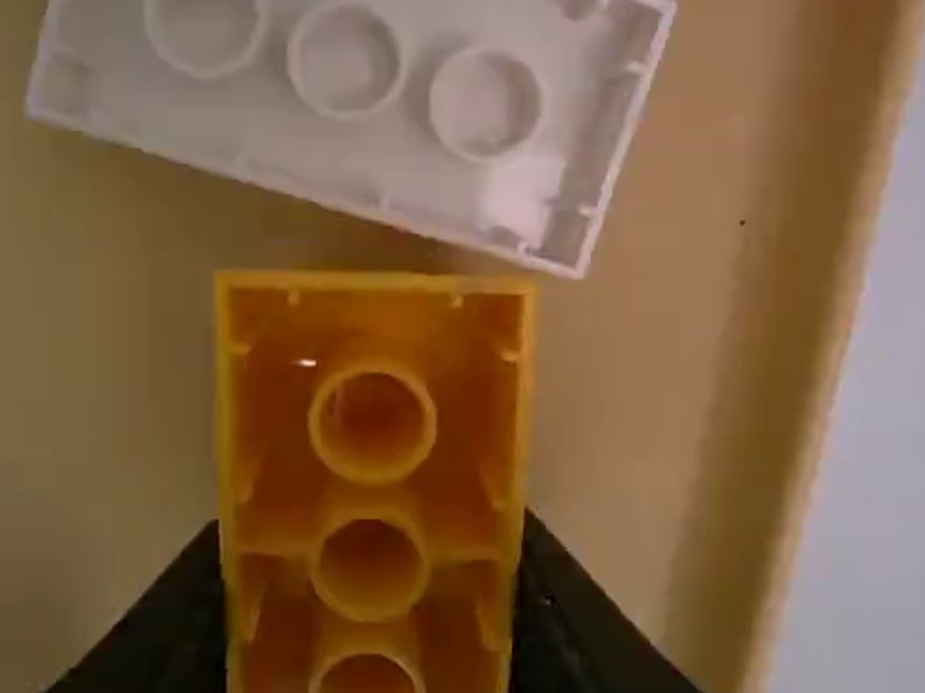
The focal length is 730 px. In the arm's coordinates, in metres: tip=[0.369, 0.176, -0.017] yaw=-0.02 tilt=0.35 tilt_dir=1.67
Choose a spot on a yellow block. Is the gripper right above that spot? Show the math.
Yellow block: pixel (370, 505)
Spot straight below the gripper: (371, 551)
Error right in the image ≈ 0.001 m
Error up in the image ≈ 0.013 m
Image right, in the arm's axes = (cos(yaw), sin(yaw)) = (cos(-0.02), sin(-0.02)) = (1.000, -0.020)
Image up, in the arm's axes = (-sin(yaw), cos(yaw)) = (0.020, 1.000)
Move = error right * image right + error up * image up = 0.001 * (1.000, -0.020) + 0.013 * (0.020, 1.000) = (0.001, 0.013) m
Goal = tip + move = (0.369, 0.176) + (0.001, 0.013) = (0.370, 0.189) m
Distance to move = sqrt(0.001^2 + 0.013^2) = 0.013 m
Lined up (within 0.02 m)? 0.013 < 0.02, so yes
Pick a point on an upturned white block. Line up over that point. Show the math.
Upturned white block: pixel (342, 66)
Spot straight below the gripper: (371, 551)
Error right in the image ≈ -0.002 m
Error up in the image ≈ 0.060 m
Image right, in the arm's axes = (cos(yaw), sin(yaw)) = (cos(-0.02), sin(-0.02)) = (1.000, -0.020)
Image up, in the arm's axes = (-sin(yaw), cos(yaw)) = (0.020, 1.000)
Move = error right * image right + error up * image up = -0.002 * (1.000, -0.020) + 0.060 * (0.020, 1.000) = (-0.001, 0.060) m
Goal = tip + move = (0.369, 0.176) + (-0.001, 0.060) = (0.368, 0.236) m
Distance to move = sqrt((-0.001)^2 + 0.060^2) = 0.060 m
Lined up to begin with (within 0.02 m)? 0.060 >= 0.02, so no
